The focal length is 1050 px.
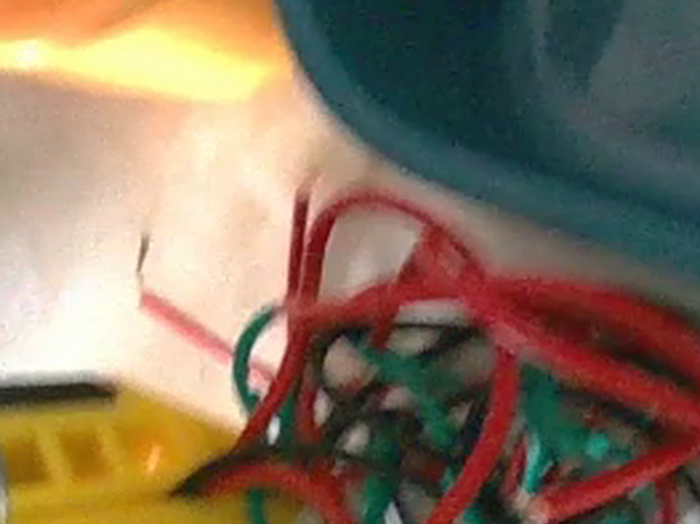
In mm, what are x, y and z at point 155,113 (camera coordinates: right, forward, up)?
(-45, 256, 35)

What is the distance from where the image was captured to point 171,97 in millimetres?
254

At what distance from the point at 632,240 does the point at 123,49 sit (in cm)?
10.6

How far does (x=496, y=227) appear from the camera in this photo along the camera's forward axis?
0.207 meters

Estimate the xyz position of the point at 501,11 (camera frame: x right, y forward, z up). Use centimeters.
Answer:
(3.0, 20.6, 4.9)

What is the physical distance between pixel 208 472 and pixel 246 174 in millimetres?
80

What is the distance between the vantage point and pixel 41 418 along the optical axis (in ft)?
0.590

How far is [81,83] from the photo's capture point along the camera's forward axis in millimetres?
267

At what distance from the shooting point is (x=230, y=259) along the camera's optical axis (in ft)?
0.781

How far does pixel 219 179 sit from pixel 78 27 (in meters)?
0.068

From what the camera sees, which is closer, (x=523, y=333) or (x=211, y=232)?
(x=523, y=333)

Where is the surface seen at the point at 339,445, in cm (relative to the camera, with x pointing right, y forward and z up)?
(-0.2, 18.6, -3.3)

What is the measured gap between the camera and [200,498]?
18.4 centimetres

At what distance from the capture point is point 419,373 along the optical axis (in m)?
0.194

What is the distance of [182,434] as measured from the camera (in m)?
0.193

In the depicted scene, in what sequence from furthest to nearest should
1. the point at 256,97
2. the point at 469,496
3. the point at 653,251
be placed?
the point at 256,97
the point at 469,496
the point at 653,251

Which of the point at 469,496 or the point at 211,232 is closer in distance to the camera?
the point at 469,496

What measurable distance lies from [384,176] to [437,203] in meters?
0.014

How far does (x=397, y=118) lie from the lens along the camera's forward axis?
0.150m

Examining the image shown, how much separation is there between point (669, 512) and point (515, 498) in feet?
0.086

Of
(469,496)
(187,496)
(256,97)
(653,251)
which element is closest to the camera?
(653,251)

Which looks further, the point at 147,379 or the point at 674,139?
the point at 147,379

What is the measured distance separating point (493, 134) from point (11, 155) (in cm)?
13.9
